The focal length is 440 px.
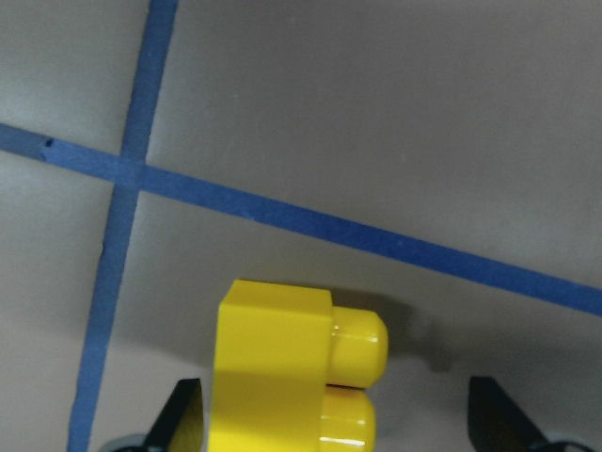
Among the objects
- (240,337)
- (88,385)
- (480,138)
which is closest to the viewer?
(240,337)

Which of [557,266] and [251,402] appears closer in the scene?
[251,402]

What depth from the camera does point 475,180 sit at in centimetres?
16.3

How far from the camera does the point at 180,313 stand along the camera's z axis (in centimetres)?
17.5

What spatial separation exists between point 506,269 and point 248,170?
0.105m

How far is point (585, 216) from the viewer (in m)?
0.163

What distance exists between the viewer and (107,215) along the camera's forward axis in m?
0.171

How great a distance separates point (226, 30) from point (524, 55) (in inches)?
4.25

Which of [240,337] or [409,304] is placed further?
[409,304]

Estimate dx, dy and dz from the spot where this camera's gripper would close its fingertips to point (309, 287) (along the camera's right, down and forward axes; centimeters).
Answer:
(-1.0, -3.4, 0.9)

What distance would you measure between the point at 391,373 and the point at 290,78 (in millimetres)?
122

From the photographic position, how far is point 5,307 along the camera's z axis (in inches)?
7.01

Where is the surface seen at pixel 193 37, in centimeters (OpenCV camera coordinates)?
(-4.0, -7.0, 16.0)

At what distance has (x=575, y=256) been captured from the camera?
16.6cm

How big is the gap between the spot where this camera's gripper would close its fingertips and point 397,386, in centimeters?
3.1

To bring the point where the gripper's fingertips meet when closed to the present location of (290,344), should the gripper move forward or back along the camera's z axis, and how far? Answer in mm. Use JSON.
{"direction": "back", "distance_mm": 19}

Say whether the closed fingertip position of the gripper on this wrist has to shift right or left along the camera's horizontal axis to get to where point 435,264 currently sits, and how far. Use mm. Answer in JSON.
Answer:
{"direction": "right", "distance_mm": 38}

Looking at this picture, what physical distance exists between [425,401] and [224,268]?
0.097 metres

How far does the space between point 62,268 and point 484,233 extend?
166mm

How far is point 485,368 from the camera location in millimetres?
173

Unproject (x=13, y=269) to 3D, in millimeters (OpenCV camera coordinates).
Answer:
(-117, 17, 176)

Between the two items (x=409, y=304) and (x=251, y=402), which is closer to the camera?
(x=251, y=402)

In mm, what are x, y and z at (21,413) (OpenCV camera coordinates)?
(-120, 79, 185)

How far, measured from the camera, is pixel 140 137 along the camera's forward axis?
166 mm

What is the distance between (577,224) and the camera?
16.4 centimetres

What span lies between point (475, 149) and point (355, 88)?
50 millimetres

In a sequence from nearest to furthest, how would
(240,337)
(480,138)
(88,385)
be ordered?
1. (240,337)
2. (480,138)
3. (88,385)
